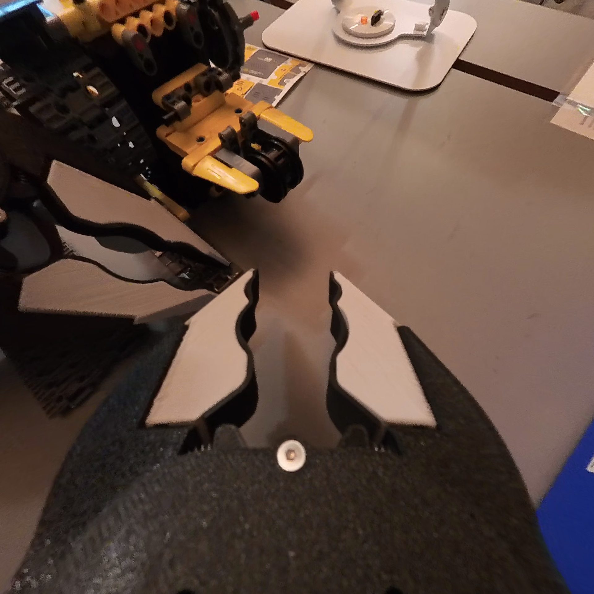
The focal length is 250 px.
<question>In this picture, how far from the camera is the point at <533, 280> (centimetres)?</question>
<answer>18.2 cm</answer>
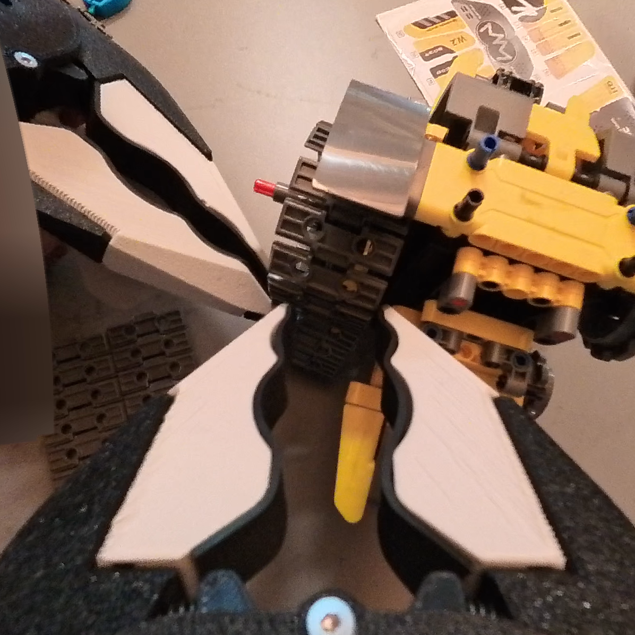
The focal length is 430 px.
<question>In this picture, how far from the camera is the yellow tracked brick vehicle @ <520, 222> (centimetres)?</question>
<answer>11.4 cm</answer>
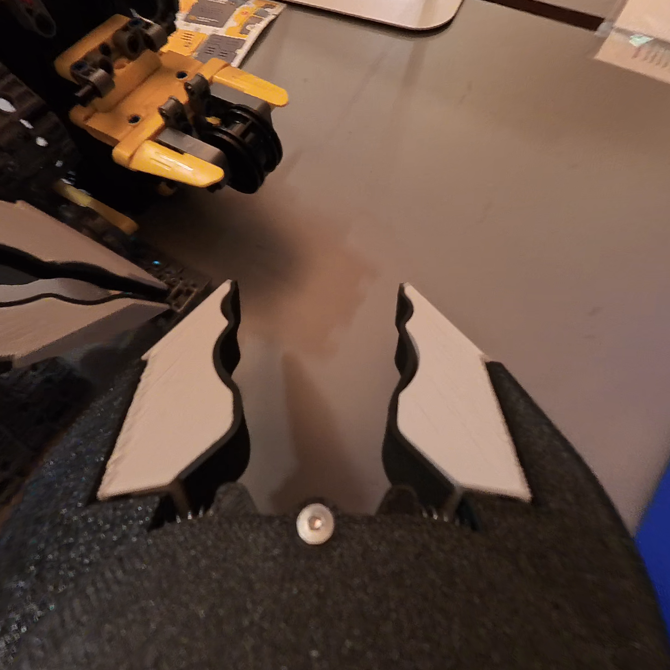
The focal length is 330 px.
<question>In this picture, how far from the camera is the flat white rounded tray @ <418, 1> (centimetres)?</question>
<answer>25.7 cm</answer>
